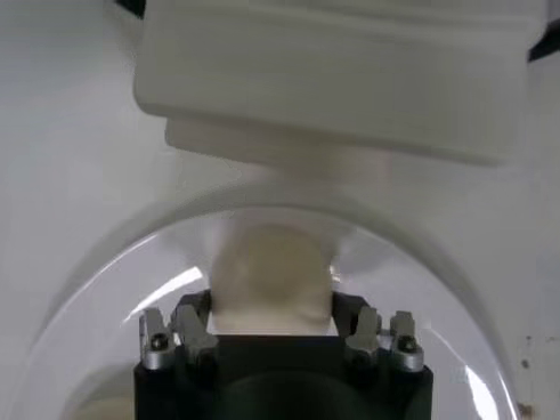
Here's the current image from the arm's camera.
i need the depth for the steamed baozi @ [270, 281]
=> 22.5 centimetres.
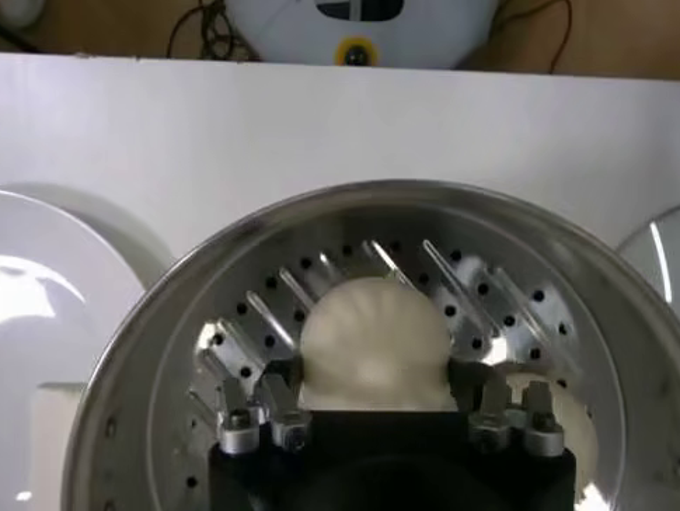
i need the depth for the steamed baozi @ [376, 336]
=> 21.7 centimetres.
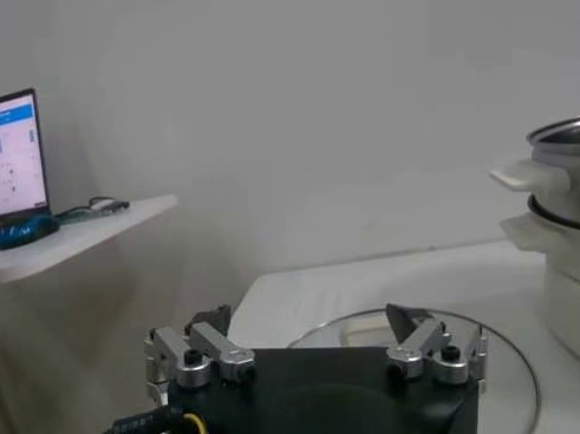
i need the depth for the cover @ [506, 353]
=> 41.7 centimetres.
